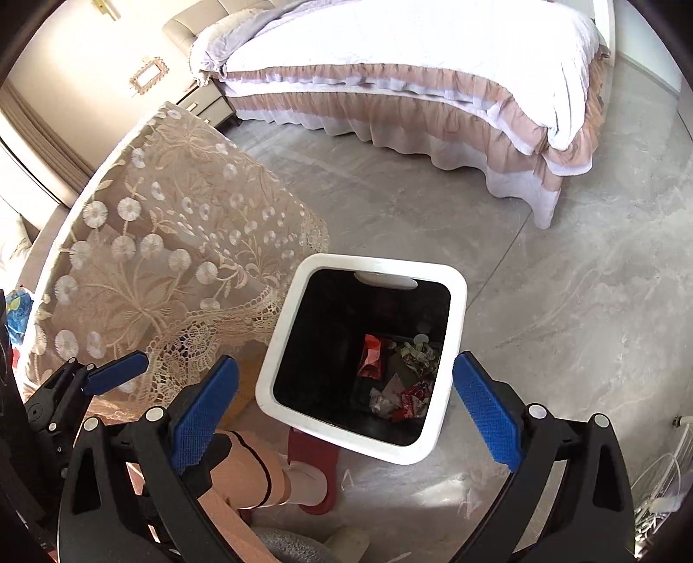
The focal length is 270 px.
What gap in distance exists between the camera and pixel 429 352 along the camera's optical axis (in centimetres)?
46.1

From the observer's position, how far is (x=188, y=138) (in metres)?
0.253

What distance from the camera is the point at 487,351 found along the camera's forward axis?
0.469 metres

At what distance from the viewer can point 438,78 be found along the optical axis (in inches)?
15.38

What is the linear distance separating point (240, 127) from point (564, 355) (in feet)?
6.399

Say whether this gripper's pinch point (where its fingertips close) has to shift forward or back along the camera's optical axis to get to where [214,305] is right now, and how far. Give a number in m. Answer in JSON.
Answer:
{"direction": "forward", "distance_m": 0.138}

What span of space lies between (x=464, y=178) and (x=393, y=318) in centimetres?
48.5

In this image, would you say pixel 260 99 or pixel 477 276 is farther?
pixel 260 99

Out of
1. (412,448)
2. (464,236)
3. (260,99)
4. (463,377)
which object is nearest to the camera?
(463,377)

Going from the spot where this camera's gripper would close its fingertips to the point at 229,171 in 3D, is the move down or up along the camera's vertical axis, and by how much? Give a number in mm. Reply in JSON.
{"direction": "up", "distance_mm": 192}

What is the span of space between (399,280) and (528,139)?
0.330m

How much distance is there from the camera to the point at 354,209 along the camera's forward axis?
744 millimetres

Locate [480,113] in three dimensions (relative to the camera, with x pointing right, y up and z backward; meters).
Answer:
(0.274, 0.347, -0.408)

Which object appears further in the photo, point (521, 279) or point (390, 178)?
point (390, 178)

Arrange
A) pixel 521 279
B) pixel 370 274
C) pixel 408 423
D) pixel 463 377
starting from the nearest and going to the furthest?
pixel 463 377 < pixel 370 274 < pixel 408 423 < pixel 521 279

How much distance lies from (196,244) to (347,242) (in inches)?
19.61

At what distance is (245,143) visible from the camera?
4.136 ft

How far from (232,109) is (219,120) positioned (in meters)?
0.109

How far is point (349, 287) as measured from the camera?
0.377 meters

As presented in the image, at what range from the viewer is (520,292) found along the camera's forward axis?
0.486 meters

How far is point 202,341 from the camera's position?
0.964 ft

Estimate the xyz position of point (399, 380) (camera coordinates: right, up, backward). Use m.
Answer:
(0.099, -0.178, -0.468)

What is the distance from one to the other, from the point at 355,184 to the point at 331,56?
41.5 cm

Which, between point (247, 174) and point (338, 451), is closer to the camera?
point (247, 174)

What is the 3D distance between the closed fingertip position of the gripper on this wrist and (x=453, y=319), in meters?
0.154

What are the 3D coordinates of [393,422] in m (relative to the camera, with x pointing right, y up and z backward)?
(0.088, -0.252, -0.437)

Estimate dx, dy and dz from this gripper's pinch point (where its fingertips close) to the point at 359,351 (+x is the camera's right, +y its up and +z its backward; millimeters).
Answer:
(26, -98, -391)
